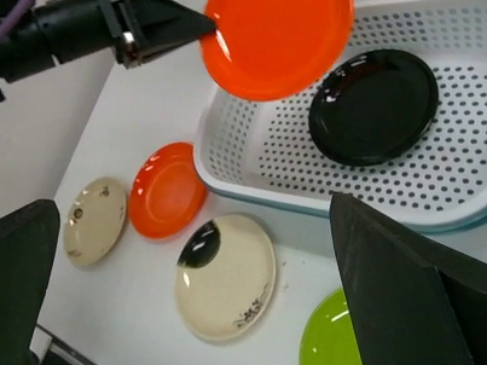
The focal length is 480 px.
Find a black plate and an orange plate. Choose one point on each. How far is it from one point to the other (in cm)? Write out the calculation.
Black plate: pixel (372, 108), depth ≈ 53.7 cm
Orange plate: pixel (282, 7), depth ≈ 45.3 cm
Difference in the image plane ≈ 14.5 cm
Depth difference = 53.7 - 45.3 = 8.4 cm
Total distance = √(difference in the image plane² + depth difference²) = √(14.5² + 8.4²) = 16.8 cm
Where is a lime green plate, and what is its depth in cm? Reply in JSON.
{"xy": [330, 359], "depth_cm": 46.3}
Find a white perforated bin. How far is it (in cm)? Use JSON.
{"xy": [482, 39], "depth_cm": 48.4}
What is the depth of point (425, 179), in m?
0.483
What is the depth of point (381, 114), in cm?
52.7
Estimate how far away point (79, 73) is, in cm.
100.1
